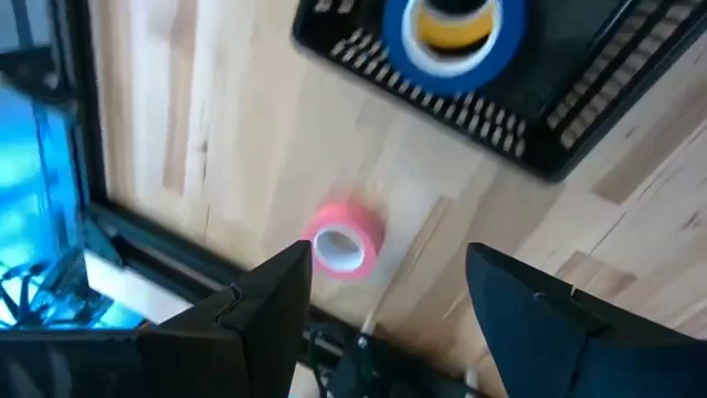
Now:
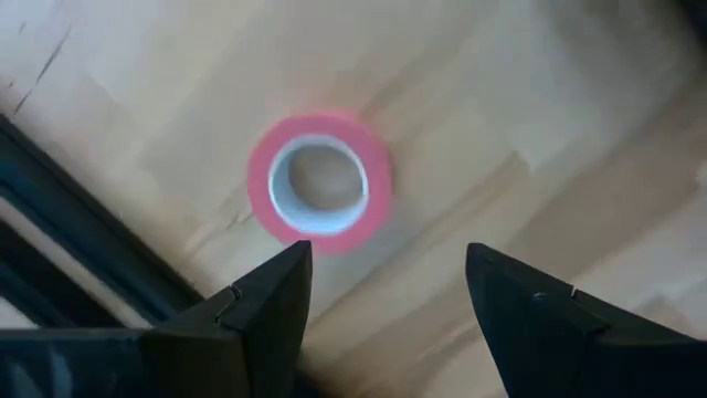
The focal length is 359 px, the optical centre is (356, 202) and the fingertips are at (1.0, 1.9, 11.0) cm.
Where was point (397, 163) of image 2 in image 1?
[381, 217]
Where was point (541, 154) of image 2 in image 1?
[457, 191]
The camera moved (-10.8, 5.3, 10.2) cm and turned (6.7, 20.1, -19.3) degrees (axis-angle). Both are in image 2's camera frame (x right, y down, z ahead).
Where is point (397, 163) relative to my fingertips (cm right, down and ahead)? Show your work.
In image 1: (381, 217)
Lens distortion: small
Without the rotation = (381, 217) rotated by (-6.7, -20.1, 19.3) degrees = (240, 246)
Parallax in x = 240 − 397 = -157 px
Pixels from centre = 240 − 356 = -116 px
Depth = (focal length × move right − pixels from centre × move ahead) / parallax = (359 × (-10.8) − (-116) × 10.2) / (-157) = (-3877.2 − (-1183.2)) / (-157) = -2694 / (-157) = 17.2 cm
Right of the camera = (x − centre x) × depth / focal length = (397 − 356) × 17.2 / 359 = 2.0 cm
Down from the camera = (y − centre y) × depth / focal length = (163 − 202) × 17.2 / 359 = -1.9 cm
Offset = (right, down, depth) − fingertips = (2.0, -1.9, 17.2) − (1.0, 1.9, 11.0) = (1.0, -3.8, 6.2) cm
Would the fingertips close on that exact spot? no
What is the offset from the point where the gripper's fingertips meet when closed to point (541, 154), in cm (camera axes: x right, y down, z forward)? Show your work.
In image 1: (457, 191)
Lens distortion: small
Without the rotation = (457, 191) rotated by (-6.7, -20.1, 19.3) degrees = (322, 245)
Parallax in x = 322 − 541 = -219 px
Pixels from centre = 322 − 356 = -34 px
Depth = (focal length × move right − pixels from centre × move ahead) / parallax = (359 × (-10.8) − (-34) × 10.2) / (-219) = (-3877.2 − (-346.8)) / (-219) = -3530.4 / (-219) = 16.1 cm
Right of the camera = (x − centre x) × depth / focal length = (541 − 356) × 16.1 / 359 = 8.3 cm
Down from the camera = (y − centre y) × depth / focal length = (154 − 202) × 16.1 / 359 = -2.2 cm
Offset = (right, down, depth) − fingertips = (8.3, -2.2, 16.1) − (1.0, 1.9, 11.0) = (7.3, -4.1, 5.1) cm
Would the fingertips close on that exact spot? no
